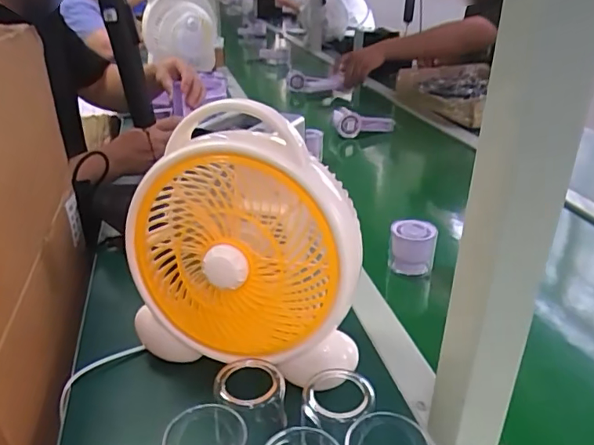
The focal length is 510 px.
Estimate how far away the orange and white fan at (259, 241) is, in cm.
46.9
